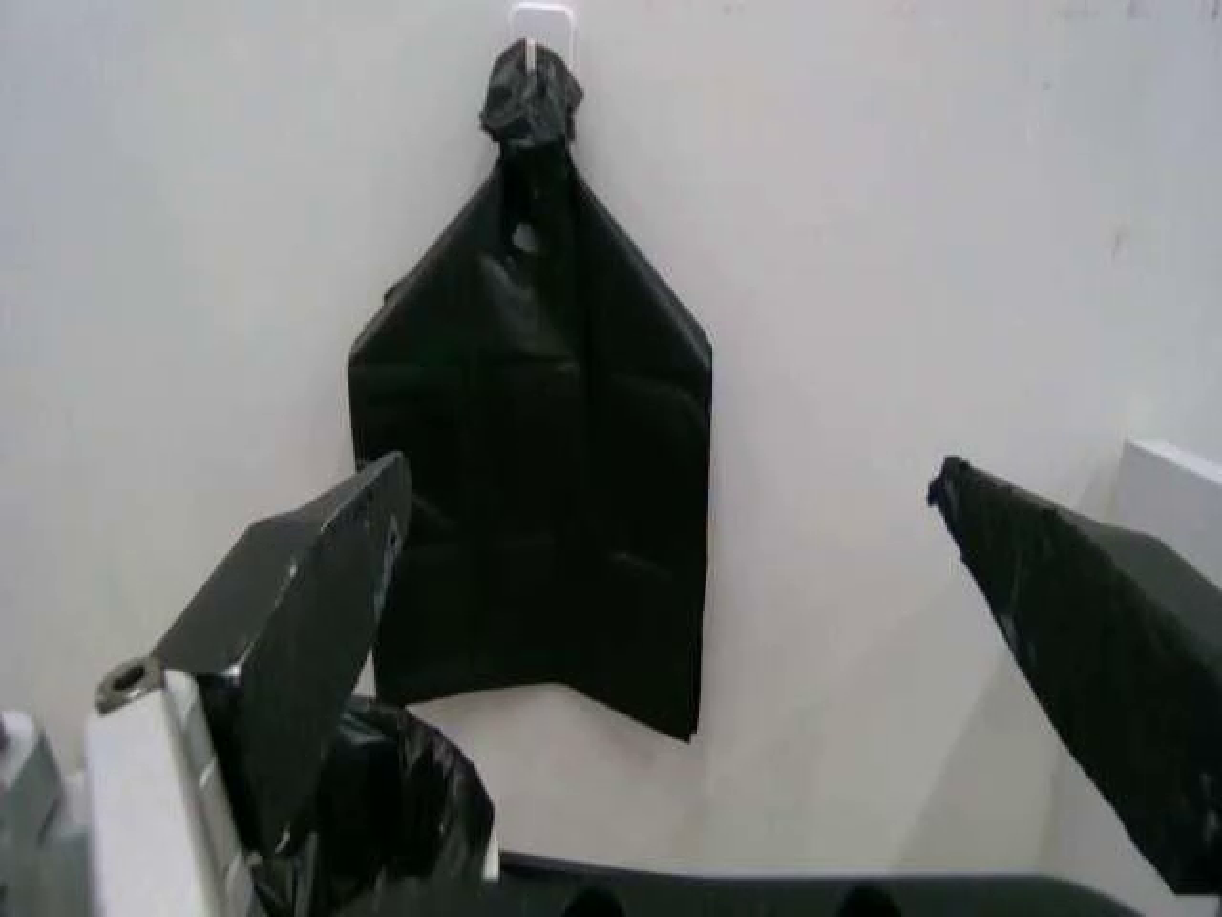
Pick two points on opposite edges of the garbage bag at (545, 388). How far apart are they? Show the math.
True span ≈ 28.7 cm
Endpoints: (347, 382), (708, 393)
Span in the image = √((708 − 347)² + (393 − 382)²) = 361 px
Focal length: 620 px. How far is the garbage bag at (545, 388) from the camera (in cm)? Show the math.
Distance from the camera = focal length × true span / span in the image = 620 × 28.7 / 361 = 49.3 cm
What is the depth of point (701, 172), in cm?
48.3
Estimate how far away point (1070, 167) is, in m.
0.452
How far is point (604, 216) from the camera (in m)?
0.470
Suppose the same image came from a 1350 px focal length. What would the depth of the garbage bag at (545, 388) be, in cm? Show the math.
Distance from the camera = focal length × true span / span in the image = 1350 × 28.7 / 361 = 107.3 cm
